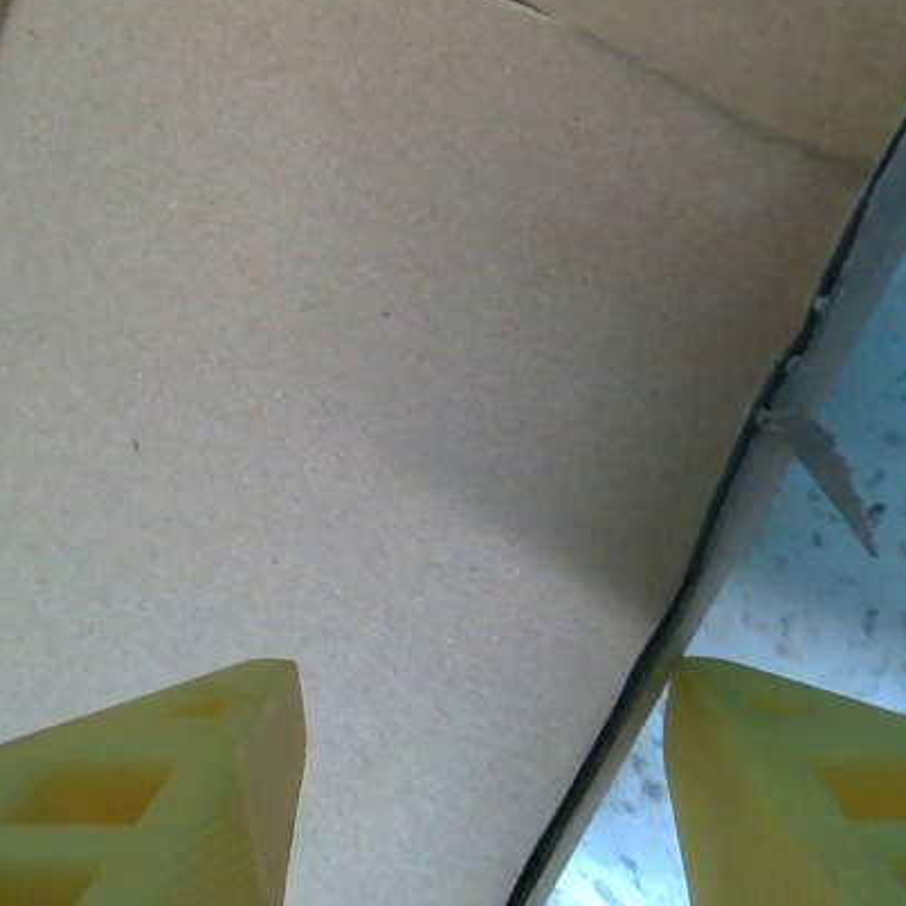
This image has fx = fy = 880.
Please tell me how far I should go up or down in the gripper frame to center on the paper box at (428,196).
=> 1.5 in up
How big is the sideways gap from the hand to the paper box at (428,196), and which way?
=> 0.3 in to the left
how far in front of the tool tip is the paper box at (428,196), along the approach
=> 2.4 in
